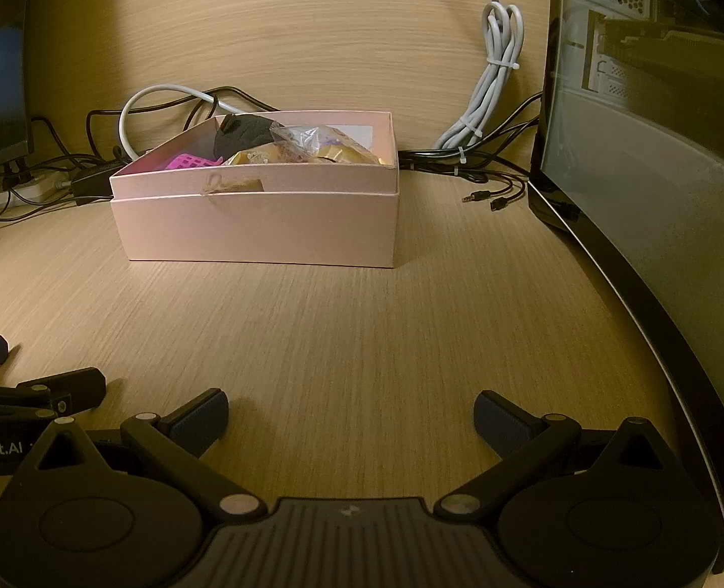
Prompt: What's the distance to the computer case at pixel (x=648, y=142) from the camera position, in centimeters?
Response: 15.8 cm

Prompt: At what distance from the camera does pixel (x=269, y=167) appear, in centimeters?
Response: 19.8 cm

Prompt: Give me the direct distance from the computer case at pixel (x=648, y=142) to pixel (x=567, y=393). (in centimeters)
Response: 15.4 cm

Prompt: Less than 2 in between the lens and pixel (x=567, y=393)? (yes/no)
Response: no

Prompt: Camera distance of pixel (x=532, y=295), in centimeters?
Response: 20.9 cm

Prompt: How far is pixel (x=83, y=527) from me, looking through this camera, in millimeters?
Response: 38 mm

